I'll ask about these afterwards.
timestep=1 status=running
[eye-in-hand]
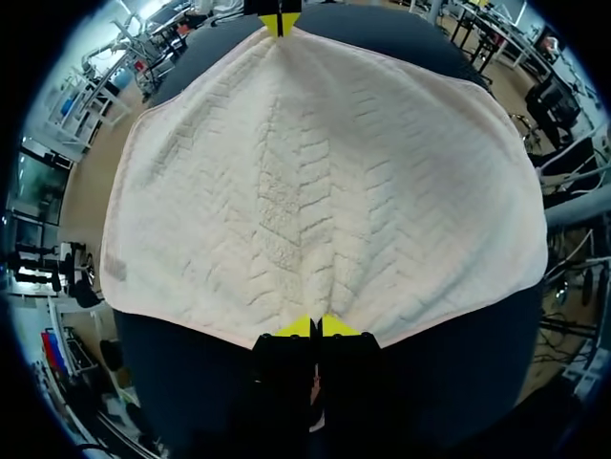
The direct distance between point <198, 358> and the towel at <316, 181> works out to 23.1 centimetres.
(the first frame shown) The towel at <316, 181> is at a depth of 16.8 centimetres.
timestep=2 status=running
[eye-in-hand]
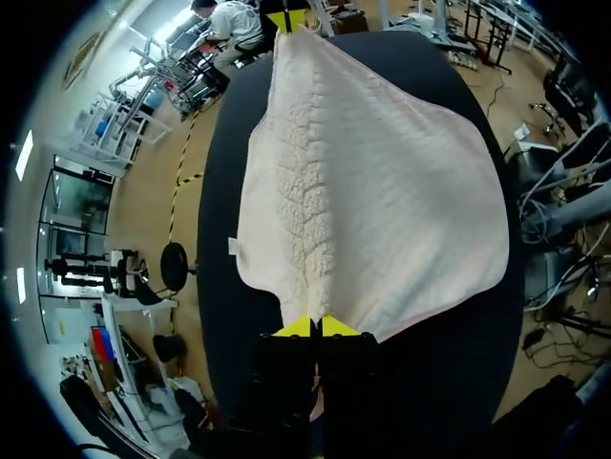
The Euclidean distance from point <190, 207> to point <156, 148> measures 170.4 centimetres.
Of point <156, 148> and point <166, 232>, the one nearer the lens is point <166, 232>.
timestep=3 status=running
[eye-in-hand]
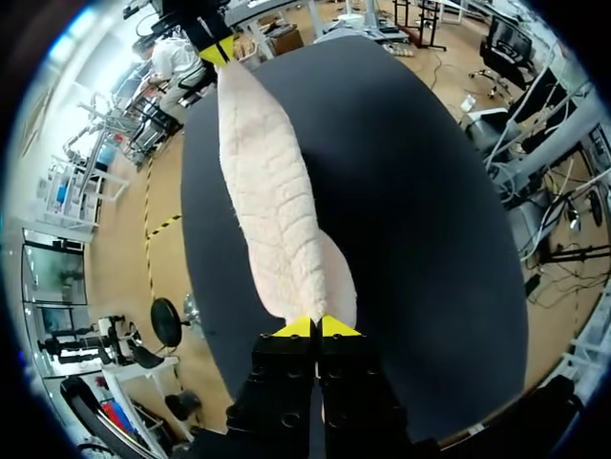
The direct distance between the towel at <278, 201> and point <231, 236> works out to 28.8 centimetres.
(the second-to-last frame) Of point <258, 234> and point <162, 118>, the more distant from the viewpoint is point <162, 118>.
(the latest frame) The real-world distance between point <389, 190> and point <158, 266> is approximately 189.5 centimetres.
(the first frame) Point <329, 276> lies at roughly 15.4 centimetres from the camera.
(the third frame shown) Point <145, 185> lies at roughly 164.1 centimetres from the camera.
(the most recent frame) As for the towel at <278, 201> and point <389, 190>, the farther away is point <389, 190>.
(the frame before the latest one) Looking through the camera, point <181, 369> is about 144.0 centimetres away.
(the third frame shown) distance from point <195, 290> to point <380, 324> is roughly 39.0 centimetres
